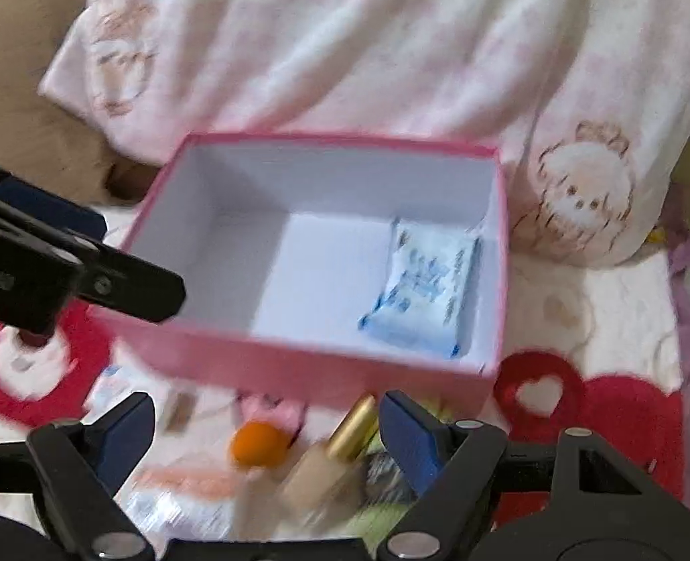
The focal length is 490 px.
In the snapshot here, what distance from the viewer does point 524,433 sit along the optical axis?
35.5 cm

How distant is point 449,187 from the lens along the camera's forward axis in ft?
1.416

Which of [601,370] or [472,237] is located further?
[472,237]

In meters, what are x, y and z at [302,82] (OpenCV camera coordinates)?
(-0.034, -0.179, 0.427)

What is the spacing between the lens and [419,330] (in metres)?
0.397

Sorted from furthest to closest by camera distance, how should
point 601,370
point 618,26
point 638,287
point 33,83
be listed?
point 33,83 > point 638,287 > point 601,370 > point 618,26

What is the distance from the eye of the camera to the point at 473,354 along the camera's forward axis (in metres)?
0.392

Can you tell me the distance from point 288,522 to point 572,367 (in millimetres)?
256

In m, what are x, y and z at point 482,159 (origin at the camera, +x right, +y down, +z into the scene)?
(0.117, -0.100, 0.398)

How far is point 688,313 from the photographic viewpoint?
384mm

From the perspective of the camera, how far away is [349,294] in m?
0.443

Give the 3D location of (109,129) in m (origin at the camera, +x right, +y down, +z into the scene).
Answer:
(-0.253, -0.169, 0.486)

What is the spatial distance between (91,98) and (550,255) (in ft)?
1.636

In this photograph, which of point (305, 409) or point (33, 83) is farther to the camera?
point (33, 83)

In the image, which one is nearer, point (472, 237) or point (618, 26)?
point (618, 26)

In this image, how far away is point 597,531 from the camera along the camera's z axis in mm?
58

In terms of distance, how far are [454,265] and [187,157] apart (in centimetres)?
26.2

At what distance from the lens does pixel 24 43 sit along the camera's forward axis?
1.557ft

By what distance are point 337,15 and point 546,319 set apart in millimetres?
314

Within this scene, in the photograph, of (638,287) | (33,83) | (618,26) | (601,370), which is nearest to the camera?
(618,26)

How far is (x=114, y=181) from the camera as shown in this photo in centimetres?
52.3

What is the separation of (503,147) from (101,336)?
0.409 meters

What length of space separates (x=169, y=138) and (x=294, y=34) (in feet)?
0.570
